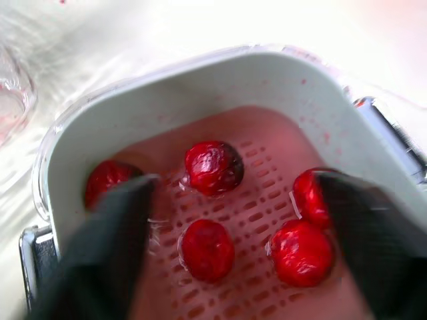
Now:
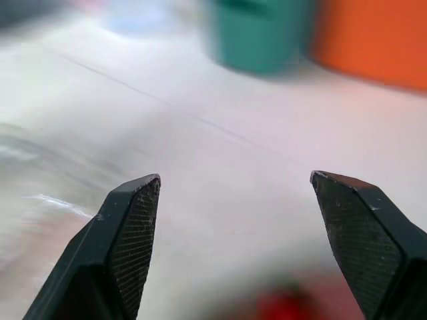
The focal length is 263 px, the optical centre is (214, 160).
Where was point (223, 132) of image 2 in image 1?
out of view
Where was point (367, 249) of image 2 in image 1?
on the gripper
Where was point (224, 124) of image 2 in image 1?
out of view
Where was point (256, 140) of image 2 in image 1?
out of view
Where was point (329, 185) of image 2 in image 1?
on the gripper
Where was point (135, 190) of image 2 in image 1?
on the gripper
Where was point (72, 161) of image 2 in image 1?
out of view
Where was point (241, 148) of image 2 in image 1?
out of view
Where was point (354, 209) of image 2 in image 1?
on the gripper
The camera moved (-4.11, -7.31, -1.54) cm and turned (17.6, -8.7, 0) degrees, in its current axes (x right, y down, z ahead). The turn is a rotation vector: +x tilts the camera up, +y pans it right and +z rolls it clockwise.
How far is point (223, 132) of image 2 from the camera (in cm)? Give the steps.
Match in image 1: out of view, so can't triangulate
Depth: about 34.0 cm
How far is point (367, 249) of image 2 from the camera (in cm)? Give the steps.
Match in image 1: it moves with the camera, so can't triangulate
Depth: about 6.7 cm
